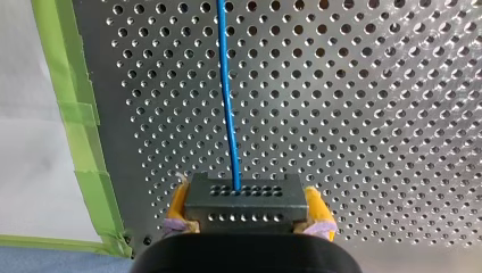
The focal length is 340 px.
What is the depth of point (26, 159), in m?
0.419
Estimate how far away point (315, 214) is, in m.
0.118
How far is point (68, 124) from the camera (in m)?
0.380
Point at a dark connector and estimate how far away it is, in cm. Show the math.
Position in the image: (243, 197)
Edges: (184, 202), (305, 204)
Size in the image = √((305 - 184)² + (204 - 202)²) = 121 px
Physical size ≈ 4.0 cm
Depth = focal length · physical size / size in the image = 340 · 4.0 / 121 = 11.2 cm
